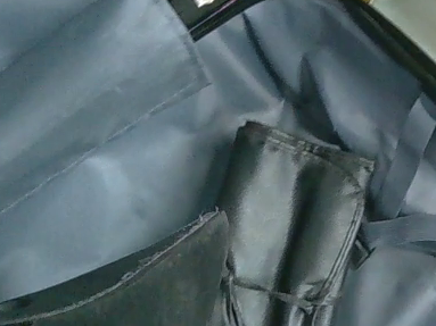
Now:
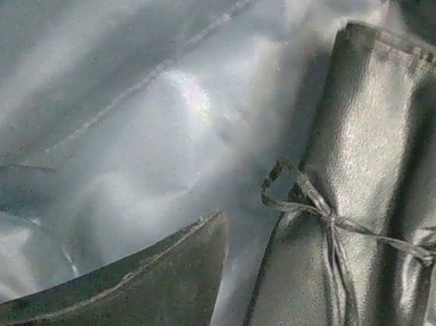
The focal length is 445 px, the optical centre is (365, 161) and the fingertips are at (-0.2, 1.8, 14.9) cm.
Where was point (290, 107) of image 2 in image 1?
[198, 187]
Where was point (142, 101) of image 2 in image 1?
[67, 183]
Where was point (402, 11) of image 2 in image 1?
[293, 111]
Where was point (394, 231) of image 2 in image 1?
[283, 287]
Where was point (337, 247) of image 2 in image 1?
[234, 302]
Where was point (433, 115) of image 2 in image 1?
[313, 193]
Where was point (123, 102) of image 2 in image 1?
[49, 184]
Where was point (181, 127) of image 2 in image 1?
[100, 205]
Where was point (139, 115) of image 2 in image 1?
[63, 194]
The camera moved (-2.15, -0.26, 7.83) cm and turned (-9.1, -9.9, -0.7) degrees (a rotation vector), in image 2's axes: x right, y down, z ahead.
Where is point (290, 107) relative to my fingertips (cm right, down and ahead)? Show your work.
In image 1: (198, 187)
Lens distortion: small
Corrected for the turn = (198, 187) rotated by (9.1, 9.9, 0.7) degrees = (281, 115)
Parallax in x = 281 - 290 = -9 px, too small to triangulate
Estimated depth ≈ 32.3 cm
Right of the camera = (x - centre x) · depth / focal length = (290 - 365) · 32.3 / 445 = -5.4 cm
Down from the camera = (y - centre y) · depth / focal length = (107 - 161) · 32.3 / 445 = -3.9 cm
From the fingertips = (right, down, depth) - fingertips = (-5.4, -3.9, 32.3) - (-0.2, 1.8, 14.9) = (-5.2, -5.7, 17.4) cm
If I closed now, would that point be between the fingertips? no
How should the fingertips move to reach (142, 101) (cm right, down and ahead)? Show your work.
In image 1: (67, 183)
Lens distortion: too large to triangulate
Estimated depth ≈ 28.0 cm
Right of the camera ≈ -14.2 cm
Down from the camera ≈ -3.9 cm
From the fingertips = (right, down, depth) - fingertips = (-14.2, -3.9, 28.0) - (-0.2, 1.8, 14.9) = (-14.0, -5.7, 13.1) cm
If I closed now, would that point be between the fingertips? no
